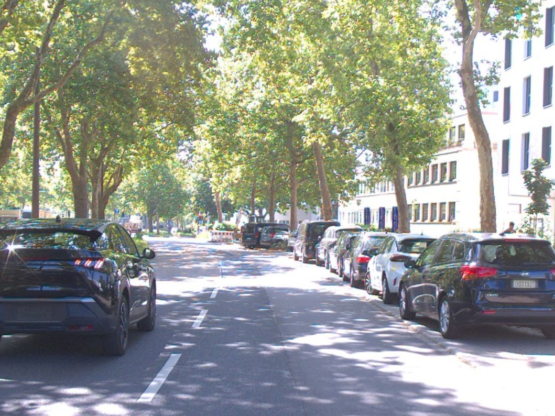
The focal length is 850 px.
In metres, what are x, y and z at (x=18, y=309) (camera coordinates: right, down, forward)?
(-2.78, 1.04, 9.15)

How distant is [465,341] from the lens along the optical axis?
11.3m

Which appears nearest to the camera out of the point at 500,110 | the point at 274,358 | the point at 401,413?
the point at 401,413

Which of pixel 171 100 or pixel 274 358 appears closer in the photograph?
pixel 274 358

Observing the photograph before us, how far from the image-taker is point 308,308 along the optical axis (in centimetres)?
1643

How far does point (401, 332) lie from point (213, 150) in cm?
4725

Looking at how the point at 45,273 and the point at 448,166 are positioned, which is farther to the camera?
the point at 448,166

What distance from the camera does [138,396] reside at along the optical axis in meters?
7.56

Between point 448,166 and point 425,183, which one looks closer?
point 448,166

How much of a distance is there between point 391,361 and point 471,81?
59.0 feet

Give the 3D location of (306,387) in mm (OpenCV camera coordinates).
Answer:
(281, 1633, 8021)

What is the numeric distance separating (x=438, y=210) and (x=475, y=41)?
42.1m

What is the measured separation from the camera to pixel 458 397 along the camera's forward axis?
7.50 metres

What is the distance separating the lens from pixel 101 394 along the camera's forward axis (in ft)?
25.1

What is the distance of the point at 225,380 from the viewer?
27.8 feet

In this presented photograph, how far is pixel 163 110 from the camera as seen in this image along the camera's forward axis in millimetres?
58112

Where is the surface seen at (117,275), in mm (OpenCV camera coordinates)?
(-1876, 760, 9945)

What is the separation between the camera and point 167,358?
982cm

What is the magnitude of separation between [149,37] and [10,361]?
14782 mm

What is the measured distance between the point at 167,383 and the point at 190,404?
3.08 ft

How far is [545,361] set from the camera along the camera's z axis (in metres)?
9.50

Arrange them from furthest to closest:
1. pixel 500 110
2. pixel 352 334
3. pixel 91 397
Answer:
pixel 500 110 → pixel 352 334 → pixel 91 397

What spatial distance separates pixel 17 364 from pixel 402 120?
2481cm
